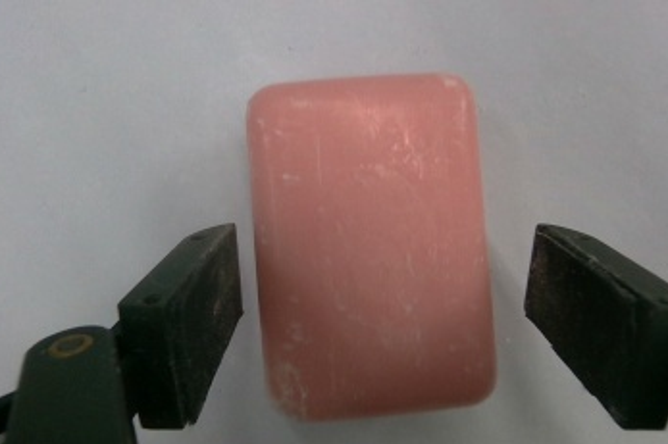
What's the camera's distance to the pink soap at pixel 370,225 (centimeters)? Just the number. 9.2
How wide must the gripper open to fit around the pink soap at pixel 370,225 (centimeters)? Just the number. 5.0
